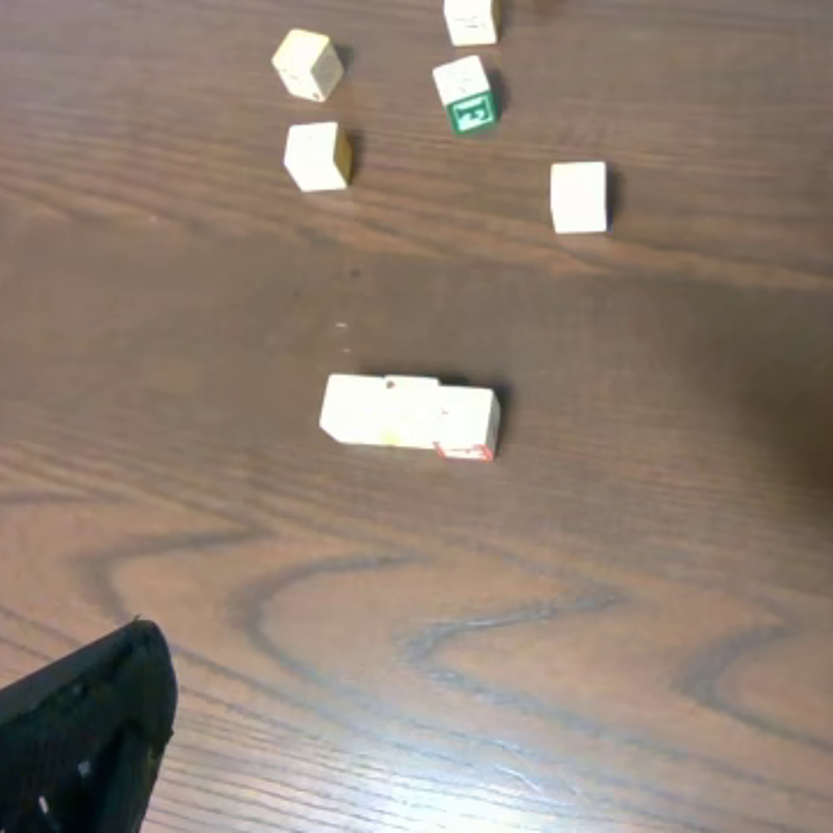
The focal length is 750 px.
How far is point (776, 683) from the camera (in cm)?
35.1
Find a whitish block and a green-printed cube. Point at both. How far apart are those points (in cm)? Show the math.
Whitish block: pixel (311, 68), depth ≈ 48.4 cm
Green-printed cube: pixel (463, 91), depth ≈ 45.8 cm
Offset in the image plane ≈ 10.5 cm
Depth offset = 48.4 - 45.8 = 2.6 cm
Distance = √(offset in the image plane² + depth offset²) = √(10.5² + 2.6²) = 10.8 cm
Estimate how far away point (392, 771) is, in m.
0.360
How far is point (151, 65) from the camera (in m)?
0.543
